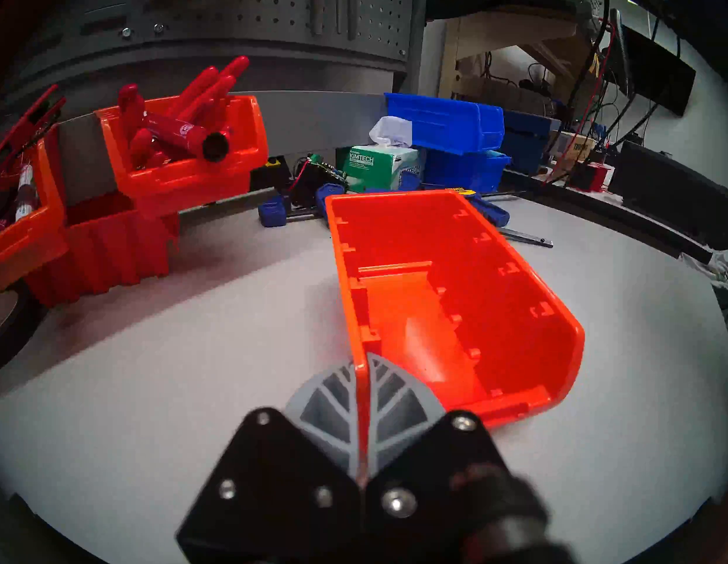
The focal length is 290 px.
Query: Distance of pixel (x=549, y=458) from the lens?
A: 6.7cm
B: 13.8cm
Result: B
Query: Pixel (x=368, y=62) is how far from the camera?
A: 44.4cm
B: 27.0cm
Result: A
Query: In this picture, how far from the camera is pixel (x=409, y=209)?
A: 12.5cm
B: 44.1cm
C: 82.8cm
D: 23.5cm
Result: D
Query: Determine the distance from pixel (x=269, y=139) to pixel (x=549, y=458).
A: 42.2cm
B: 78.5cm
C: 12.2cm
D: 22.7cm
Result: A
